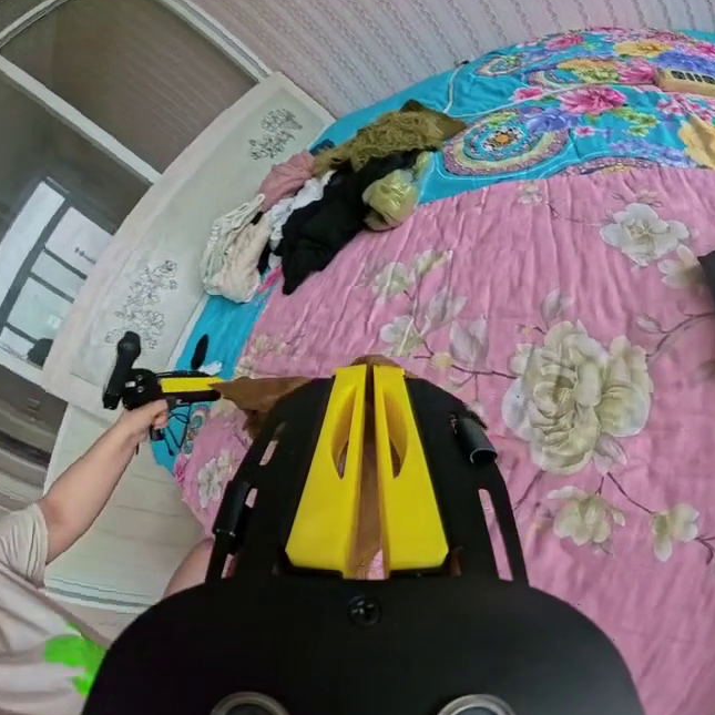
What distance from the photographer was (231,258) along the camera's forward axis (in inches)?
42.96

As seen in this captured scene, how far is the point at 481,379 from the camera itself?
0.452 metres

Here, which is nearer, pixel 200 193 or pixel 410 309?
pixel 410 309

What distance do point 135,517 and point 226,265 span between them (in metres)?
1.428

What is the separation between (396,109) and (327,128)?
675 millimetres

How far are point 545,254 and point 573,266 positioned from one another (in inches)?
2.23

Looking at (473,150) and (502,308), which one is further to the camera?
(473,150)

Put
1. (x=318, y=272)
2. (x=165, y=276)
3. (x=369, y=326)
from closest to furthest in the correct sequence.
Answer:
(x=369, y=326)
(x=318, y=272)
(x=165, y=276)

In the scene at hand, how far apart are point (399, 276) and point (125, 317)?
122.5 centimetres

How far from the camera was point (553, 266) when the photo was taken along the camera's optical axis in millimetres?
431

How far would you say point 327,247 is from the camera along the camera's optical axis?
0.840m

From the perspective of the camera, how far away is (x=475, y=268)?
1.751 ft

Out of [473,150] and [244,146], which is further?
[244,146]

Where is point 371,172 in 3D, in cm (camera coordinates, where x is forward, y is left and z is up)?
(74.2, -3.6, 49.2)

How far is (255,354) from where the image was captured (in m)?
0.899

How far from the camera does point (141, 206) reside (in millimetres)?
1147

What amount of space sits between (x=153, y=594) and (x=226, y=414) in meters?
1.628

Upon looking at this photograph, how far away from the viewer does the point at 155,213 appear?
1.191 m

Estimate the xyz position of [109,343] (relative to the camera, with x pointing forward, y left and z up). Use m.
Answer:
(1.109, 1.091, 0.073)

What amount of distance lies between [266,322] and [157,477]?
47.59 inches

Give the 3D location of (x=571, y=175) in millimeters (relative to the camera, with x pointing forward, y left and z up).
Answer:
(485, -438, 380)

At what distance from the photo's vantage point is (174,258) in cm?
126.9

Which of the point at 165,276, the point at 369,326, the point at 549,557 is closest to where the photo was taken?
the point at 549,557
